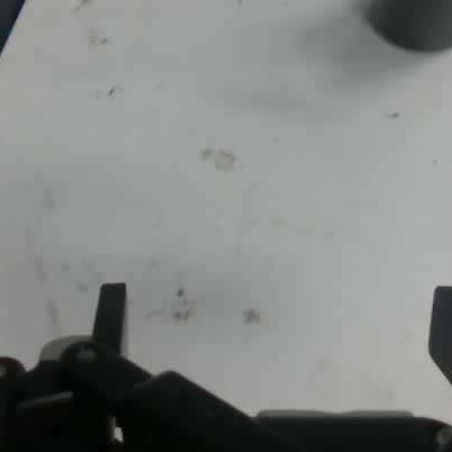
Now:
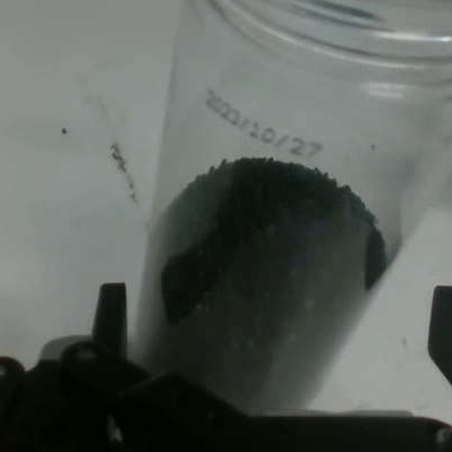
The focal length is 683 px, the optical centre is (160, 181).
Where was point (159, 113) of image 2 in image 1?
out of view
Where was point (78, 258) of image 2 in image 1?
out of view
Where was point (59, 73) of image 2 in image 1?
out of view
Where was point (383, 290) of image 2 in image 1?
out of view
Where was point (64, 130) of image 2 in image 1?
out of view
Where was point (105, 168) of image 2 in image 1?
out of view
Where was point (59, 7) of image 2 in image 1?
out of view
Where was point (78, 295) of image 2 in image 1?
out of view
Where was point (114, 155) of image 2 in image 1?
out of view
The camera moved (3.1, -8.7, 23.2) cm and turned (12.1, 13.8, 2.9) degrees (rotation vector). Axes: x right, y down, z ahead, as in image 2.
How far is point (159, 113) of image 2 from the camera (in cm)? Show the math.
Match in image 1: out of view, so can't triangulate
Estimated depth ~ 35.3 cm
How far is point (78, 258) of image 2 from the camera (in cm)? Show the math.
Match in image 1: out of view, so can't triangulate
Estimated depth ~ 28.3 cm
